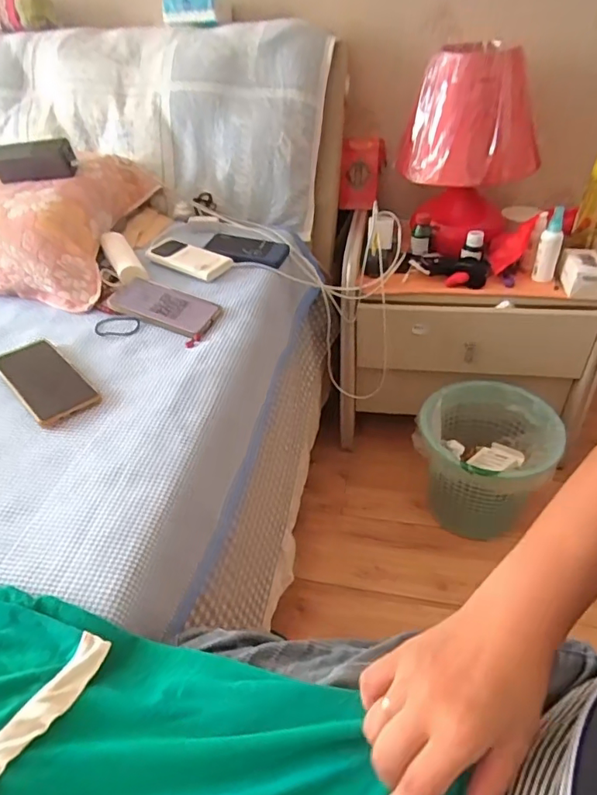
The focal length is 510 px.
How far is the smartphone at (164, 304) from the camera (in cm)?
78.2
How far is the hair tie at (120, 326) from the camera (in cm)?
75.8
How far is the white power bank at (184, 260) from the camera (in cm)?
87.4
